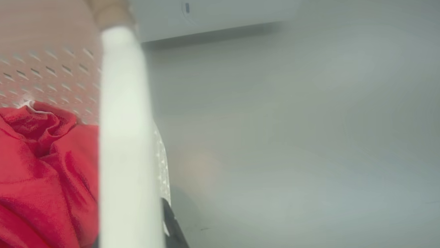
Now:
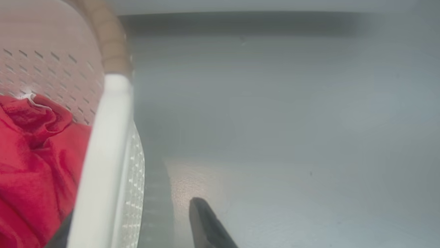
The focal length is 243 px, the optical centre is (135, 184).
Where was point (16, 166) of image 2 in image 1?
moved
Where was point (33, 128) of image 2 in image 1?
moved
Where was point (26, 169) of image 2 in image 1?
moved
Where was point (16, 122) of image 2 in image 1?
moved
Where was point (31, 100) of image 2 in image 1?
moved
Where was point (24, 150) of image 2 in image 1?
moved
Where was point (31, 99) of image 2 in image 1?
moved
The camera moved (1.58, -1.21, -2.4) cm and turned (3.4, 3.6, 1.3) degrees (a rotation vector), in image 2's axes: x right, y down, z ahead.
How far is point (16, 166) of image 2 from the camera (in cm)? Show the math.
In image 1: it moved, so can't triangulate
Estimated depth ≈ 15.7 cm
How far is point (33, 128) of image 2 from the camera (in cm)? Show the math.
In image 1: it moved, so can't triangulate
Estimated depth ≈ 17.1 cm
